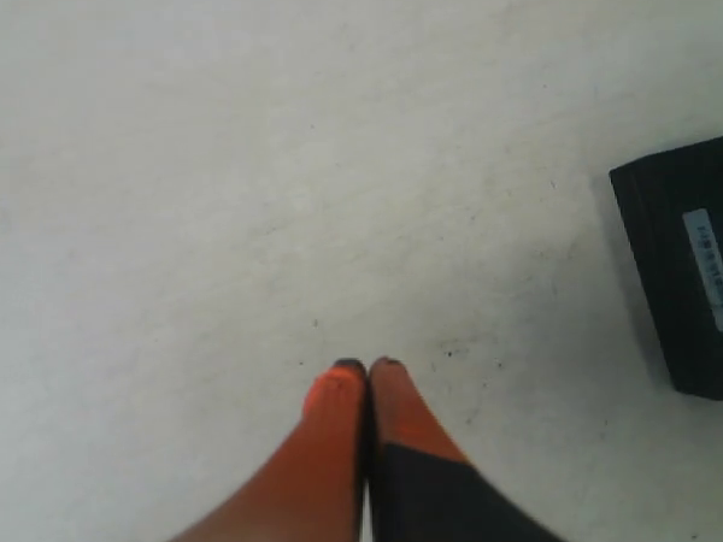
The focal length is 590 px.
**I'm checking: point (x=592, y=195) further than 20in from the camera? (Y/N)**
N

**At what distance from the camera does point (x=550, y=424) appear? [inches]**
8.0in

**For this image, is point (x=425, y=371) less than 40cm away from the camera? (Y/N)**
Y

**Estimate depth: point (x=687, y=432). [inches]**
8.3in

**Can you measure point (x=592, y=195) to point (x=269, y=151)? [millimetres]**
115mm

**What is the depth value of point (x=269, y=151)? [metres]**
0.199m

